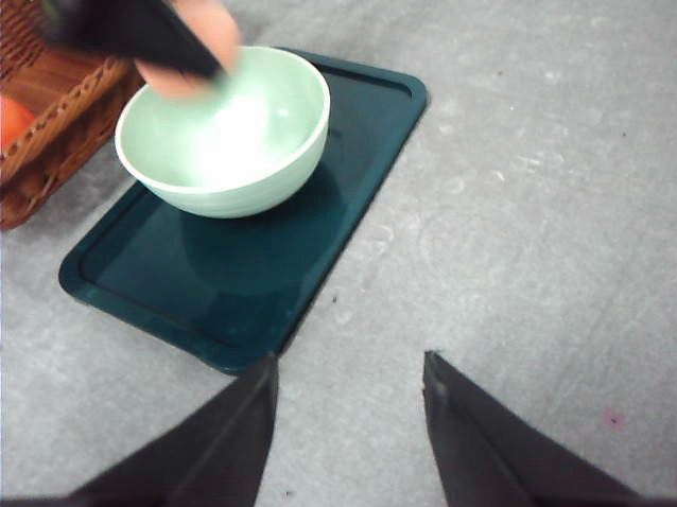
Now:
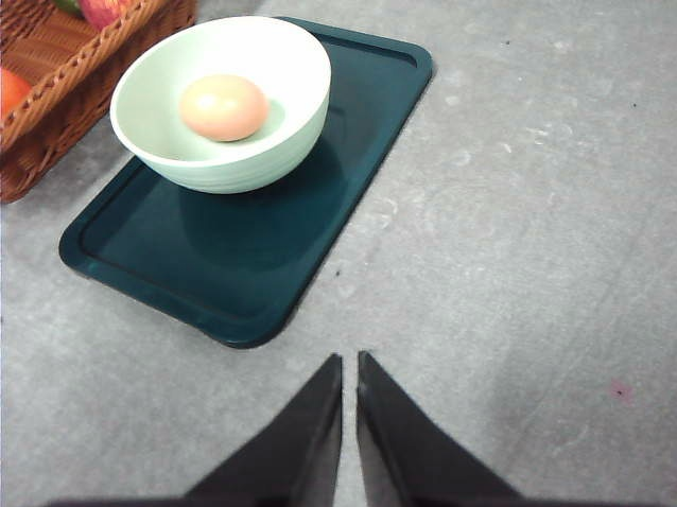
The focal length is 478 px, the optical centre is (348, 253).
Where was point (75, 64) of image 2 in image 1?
[79, 94]
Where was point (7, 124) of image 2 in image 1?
[11, 153]
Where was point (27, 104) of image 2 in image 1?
[30, 134]
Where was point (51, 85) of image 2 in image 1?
[54, 115]
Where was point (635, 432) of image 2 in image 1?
[629, 460]
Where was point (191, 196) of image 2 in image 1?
[192, 221]
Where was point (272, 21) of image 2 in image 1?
[273, 52]
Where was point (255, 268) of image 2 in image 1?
[253, 295]
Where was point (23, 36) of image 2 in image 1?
[28, 65]
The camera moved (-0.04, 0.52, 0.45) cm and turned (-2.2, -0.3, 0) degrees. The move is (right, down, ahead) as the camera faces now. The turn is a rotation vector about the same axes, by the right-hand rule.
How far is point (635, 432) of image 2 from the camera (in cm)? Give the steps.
In image 1: (629, 460)
Lens distortion: small
With the camera's turn undone = (629, 460) rotated by (2.2, 0.3, 0) degrees = (628, 439)
Disparity in x = 628 - 635 = -7 px, too small to triangulate
Depth ≈ 22.7 cm
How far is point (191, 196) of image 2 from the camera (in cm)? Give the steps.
In image 1: (192, 221)
Lens distortion: small
With the camera's turn undone = (192, 221) rotated by (2.2, 0.3, 0) degrees = (194, 203)
Disparity in y = 203 - 196 = 7 px, too small to triangulate
Depth ≈ 32.3 cm
